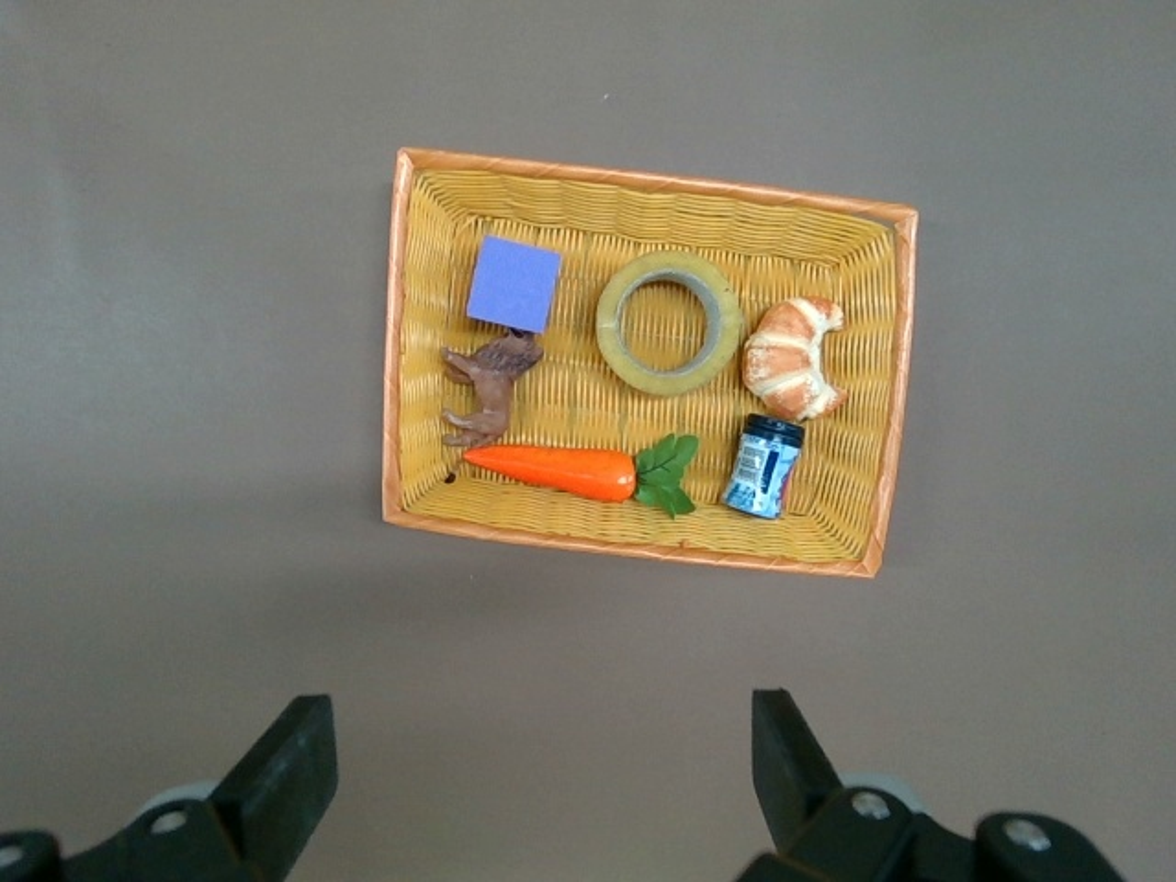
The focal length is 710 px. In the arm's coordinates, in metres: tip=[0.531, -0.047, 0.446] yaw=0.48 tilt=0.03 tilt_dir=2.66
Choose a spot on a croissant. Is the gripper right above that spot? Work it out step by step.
Croissant: at (781, 353)
Spot straight below the gripper: (583, 471)
Gap right in the image ≈ 0.157 m
Gap up in the image ≈ 0.092 m
Image right, in the arm's axes = (cos(yaw), sin(yaw)) = (cos(0.48), sin(0.48)) = (0.887, 0.462)
Image up, in the arm's axes = (-sin(yaw), cos(yaw)) = (-0.462, 0.887)
Move = gap right * image right + gap up * image up = 0.157 * (0.887, 0.462) + 0.092 * (-0.462, 0.887) = (0.097, 0.154) m
Goal = tip + move = (0.531, -0.047) + (0.097, 0.154) = (0.628, 0.107) m
Length of the move = sqrt(0.097^2 + 0.154^2) = 0.182 m
Lined up (within 0.02 m)? 0.182 >= 0.02, so no
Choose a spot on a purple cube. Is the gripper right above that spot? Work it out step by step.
Purple cube: at (511, 293)
Spot straight below the gripper: (583, 471)
Gap right in the image ≈ -0.050 m
Gap up in the image ≈ 0.139 m
Image right, in the arm's axes = (cos(yaw), sin(yaw)) = (cos(0.48), sin(0.48)) = (0.887, 0.462)
Image up, in the arm's axes = (-sin(yaw), cos(yaw)) = (-0.462, 0.887)
Move = gap right * image right + gap up * image up = -0.050 * (0.887, 0.462) + 0.139 * (-0.462, 0.887) = (-0.109, 0.100) m
Goal = tip + move = (0.531, -0.047) + (-0.109, 0.100) = (0.422, 0.053) m
Length of the move = sqrt((-0.109)^2 + 0.100^2) = 0.148 m
Lined up (within 0.02 m)? 0.148 >= 0.02, so no
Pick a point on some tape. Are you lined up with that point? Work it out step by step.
Tape: at (680, 267)
Spot straight below the gripper: (583, 471)
Gap right in the image ≈ 0.078 m
Gap up in the image ≈ 0.159 m
Image right, in the arm's axes = (cos(yaw), sin(yaw)) = (cos(0.48), sin(0.48)) = (0.887, 0.462)
Image up, in the arm's axes = (-sin(yaw), cos(yaw)) = (-0.462, 0.887)
Move = gap right * image right + gap up * image up = 0.078 * (0.887, 0.462) + 0.159 * (-0.462, 0.887) = (-0.004, 0.177) m
Goal = tip + move = (0.531, -0.047) + (-0.004, 0.177) = (0.527, 0.130) m
Length of the move = sqrt((-0.004)^2 + 0.177^2) = 0.177 m
Lined up (within 0.02 m)? 0.177 >= 0.02, so no
